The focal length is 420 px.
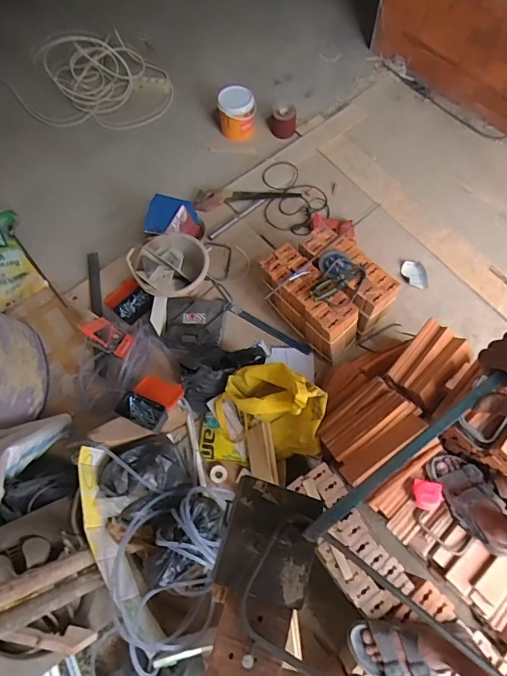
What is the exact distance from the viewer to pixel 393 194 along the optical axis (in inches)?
68.59

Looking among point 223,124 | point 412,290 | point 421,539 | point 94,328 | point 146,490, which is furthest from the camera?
point 223,124

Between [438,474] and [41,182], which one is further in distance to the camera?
[41,182]

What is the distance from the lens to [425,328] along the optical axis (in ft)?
3.902

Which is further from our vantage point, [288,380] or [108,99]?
[108,99]

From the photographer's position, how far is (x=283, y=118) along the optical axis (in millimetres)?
1816

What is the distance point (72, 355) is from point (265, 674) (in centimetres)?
133.6

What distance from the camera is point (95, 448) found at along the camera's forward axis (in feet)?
3.746

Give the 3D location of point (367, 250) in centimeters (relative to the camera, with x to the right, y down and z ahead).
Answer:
(43.5, -33.4, 158.5)

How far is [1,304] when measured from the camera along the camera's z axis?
5.222ft

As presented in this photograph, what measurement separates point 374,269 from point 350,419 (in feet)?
1.601

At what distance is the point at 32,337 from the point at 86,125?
42.60 inches

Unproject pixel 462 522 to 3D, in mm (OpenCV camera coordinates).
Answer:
(516, 454, 1027)

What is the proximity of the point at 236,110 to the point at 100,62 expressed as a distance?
2.494ft

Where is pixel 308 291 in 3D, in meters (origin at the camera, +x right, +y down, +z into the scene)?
(0.166, -0.142, 1.260)

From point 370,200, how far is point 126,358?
116.9cm

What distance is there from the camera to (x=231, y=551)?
1.209ft

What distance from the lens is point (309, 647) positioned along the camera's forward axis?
1081 mm

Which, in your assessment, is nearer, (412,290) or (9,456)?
(9,456)

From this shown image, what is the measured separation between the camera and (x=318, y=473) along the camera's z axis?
3.529 feet

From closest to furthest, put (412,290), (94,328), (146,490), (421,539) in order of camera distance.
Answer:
(421,539) < (146,490) < (94,328) < (412,290)

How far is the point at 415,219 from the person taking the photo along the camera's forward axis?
1.701 m

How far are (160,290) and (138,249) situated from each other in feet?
0.692
